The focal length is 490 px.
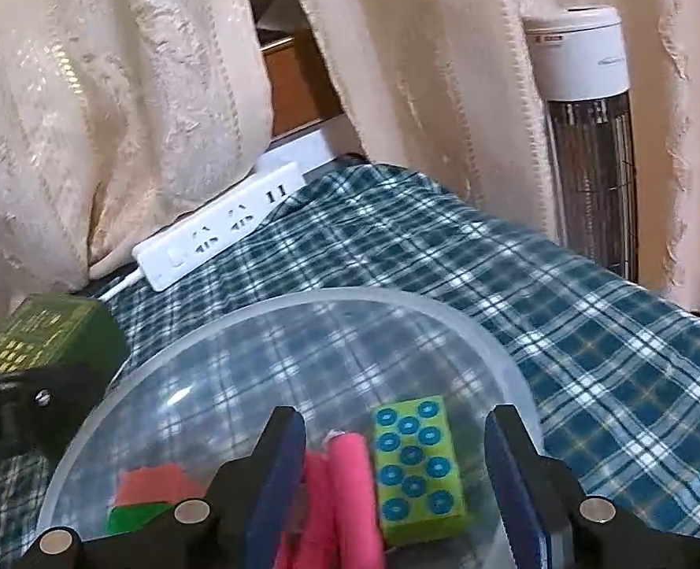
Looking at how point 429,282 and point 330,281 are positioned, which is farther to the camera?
point 330,281

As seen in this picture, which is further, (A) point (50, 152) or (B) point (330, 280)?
(A) point (50, 152)

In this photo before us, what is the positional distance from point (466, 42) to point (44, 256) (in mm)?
484

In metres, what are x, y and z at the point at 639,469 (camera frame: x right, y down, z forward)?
(0.103, 0.067, 0.143)

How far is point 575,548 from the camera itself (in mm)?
67

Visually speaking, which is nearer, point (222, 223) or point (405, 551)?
point (405, 551)

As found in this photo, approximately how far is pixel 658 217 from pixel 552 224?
351 mm

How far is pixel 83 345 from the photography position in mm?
166

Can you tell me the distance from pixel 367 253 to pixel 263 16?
384 mm

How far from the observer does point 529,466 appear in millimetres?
87

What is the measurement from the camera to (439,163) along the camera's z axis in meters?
0.557

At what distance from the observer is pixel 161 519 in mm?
75

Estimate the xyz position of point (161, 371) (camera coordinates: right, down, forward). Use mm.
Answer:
(-107, 49, 258)

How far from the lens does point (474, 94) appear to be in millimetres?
463

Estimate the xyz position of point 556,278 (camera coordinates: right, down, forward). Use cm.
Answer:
(11.3, -0.3, 24.9)

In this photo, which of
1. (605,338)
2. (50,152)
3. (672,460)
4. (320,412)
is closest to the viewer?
(672,460)

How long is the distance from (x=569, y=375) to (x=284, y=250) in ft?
0.890

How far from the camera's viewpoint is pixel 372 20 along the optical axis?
0.494 m

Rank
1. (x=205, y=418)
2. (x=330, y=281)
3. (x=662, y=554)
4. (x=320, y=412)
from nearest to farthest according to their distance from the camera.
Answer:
(x=662, y=554) < (x=320, y=412) < (x=205, y=418) < (x=330, y=281)

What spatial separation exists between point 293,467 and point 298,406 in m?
0.139

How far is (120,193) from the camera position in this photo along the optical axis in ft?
1.636

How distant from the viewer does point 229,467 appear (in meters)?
0.093

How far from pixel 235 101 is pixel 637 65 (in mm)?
595
